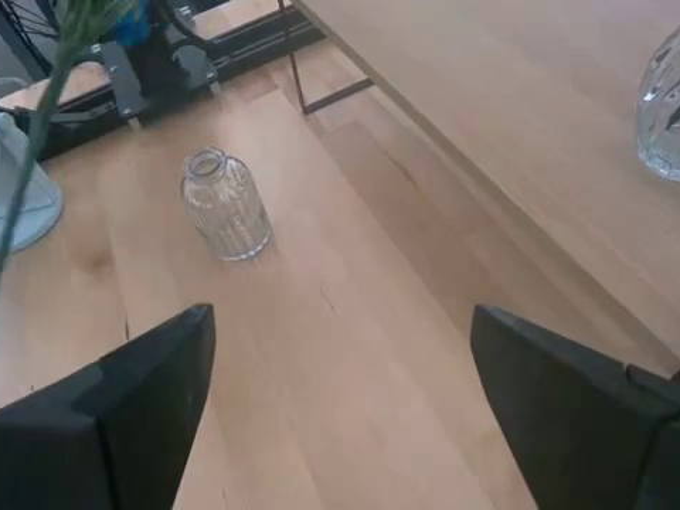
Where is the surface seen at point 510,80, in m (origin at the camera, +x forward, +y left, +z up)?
(0.276, -0.099, 0.102)

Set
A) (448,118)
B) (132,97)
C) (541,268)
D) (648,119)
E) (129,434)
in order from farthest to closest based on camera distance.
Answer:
(132,97)
(541,268)
(448,118)
(648,119)
(129,434)

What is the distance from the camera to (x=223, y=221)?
0.37m

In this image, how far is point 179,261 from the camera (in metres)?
0.42

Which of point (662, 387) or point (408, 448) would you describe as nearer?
point (662, 387)

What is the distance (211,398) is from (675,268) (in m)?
0.29

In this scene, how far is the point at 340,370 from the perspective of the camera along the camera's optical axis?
0.34 m

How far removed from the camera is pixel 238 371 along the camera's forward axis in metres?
0.35

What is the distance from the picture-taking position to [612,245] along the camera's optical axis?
208 millimetres

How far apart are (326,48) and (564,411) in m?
0.58

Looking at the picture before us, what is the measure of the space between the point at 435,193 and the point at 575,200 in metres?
0.21

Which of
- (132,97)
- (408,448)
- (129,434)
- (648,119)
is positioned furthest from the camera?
(132,97)

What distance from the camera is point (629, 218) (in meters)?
0.21

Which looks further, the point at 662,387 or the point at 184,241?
the point at 184,241

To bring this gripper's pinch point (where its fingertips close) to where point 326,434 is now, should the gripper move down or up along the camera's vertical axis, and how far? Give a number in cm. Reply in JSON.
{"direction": "down", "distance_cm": 10.7}

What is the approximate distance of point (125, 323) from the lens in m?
0.39

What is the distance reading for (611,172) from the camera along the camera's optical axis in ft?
0.75

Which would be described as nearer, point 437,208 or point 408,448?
point 408,448

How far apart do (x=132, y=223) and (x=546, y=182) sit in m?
0.38

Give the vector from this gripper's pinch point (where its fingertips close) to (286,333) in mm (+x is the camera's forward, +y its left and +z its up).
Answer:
(255, 43, -45)

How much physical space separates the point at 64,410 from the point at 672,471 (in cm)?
7.7

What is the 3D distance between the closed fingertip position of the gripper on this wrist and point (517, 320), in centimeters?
3.8

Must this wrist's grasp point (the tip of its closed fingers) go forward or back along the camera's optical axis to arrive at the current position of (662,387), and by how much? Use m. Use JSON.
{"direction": "back", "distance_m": 0.037}

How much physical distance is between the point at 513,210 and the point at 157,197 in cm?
36.5

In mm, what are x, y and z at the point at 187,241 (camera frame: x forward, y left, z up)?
(430, 147, 13)

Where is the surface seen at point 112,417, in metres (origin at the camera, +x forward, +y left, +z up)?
(0.059, 0.031, -0.022)

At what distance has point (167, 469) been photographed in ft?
0.27
